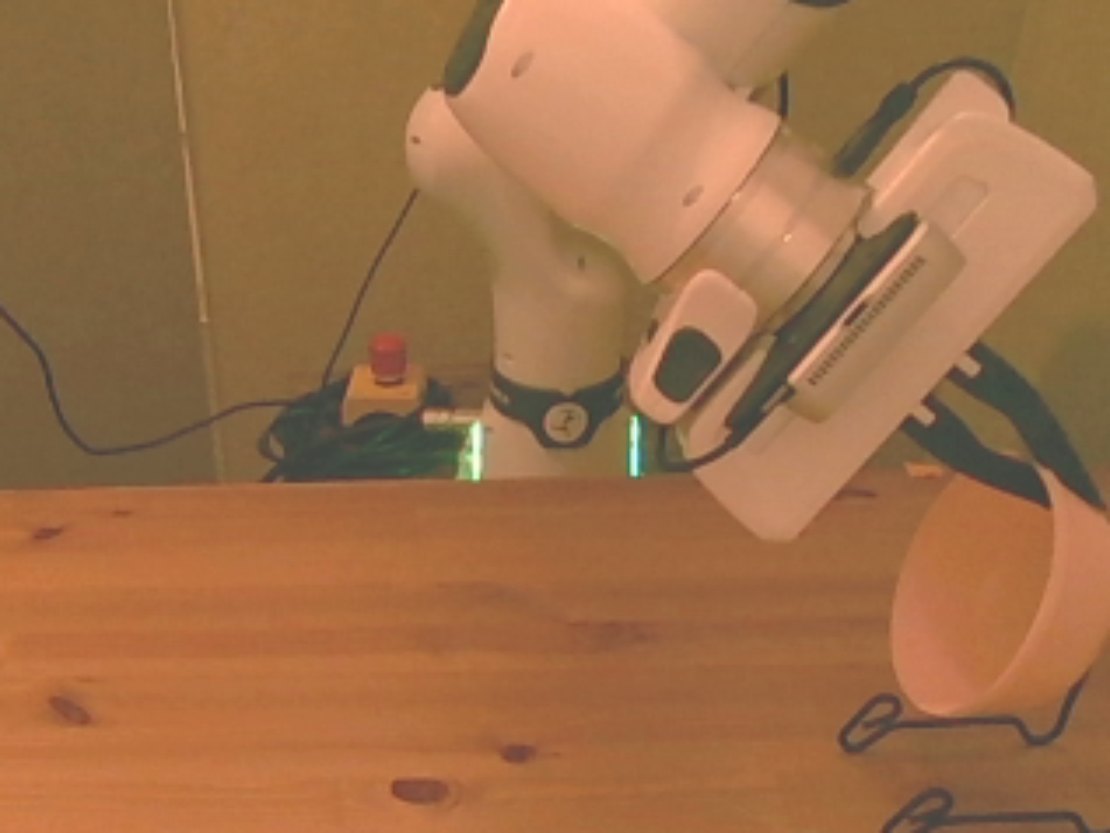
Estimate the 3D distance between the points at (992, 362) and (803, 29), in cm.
16.3
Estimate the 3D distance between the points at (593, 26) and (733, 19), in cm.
6.9
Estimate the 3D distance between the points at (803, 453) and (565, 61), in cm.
19.8
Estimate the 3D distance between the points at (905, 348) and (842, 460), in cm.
5.4
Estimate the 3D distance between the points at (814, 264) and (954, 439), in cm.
11.1
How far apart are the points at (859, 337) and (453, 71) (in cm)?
20.7
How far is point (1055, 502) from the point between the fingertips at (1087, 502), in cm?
2.1
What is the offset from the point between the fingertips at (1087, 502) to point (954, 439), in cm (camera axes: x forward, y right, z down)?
-1.2, -6.5, -2.7
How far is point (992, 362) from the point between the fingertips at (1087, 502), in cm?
8.3
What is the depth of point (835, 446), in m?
0.611
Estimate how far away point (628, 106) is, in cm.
55.4
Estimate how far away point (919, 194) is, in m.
0.573
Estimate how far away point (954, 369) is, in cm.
60.1
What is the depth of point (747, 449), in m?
0.619
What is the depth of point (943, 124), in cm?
56.4
